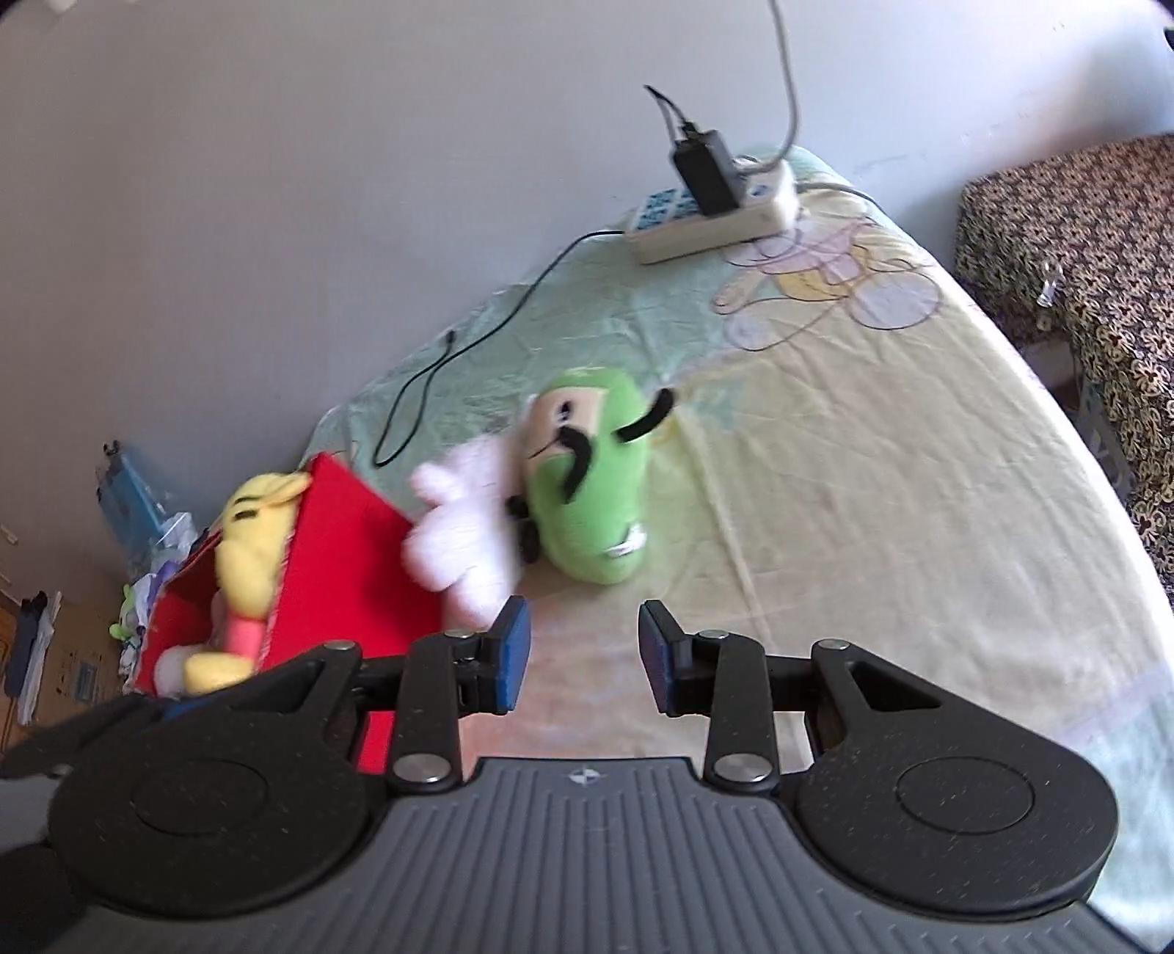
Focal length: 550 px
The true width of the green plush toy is 0.068 metres.
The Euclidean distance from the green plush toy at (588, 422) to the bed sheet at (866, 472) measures 0.150 metres.
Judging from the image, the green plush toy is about 0.120 metres long.
